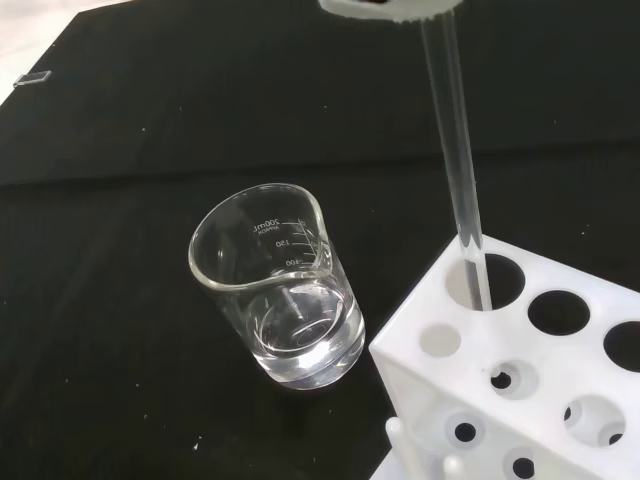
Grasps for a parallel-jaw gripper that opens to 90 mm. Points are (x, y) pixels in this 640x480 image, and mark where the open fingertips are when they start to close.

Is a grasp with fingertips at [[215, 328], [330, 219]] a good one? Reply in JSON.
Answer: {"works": true}

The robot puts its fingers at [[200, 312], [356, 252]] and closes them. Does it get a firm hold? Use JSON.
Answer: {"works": true}

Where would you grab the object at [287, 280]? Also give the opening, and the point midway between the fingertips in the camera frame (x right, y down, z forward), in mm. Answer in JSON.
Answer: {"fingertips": [[194, 315], [352, 229]], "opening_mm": 90, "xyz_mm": [-24, 16, 307]}

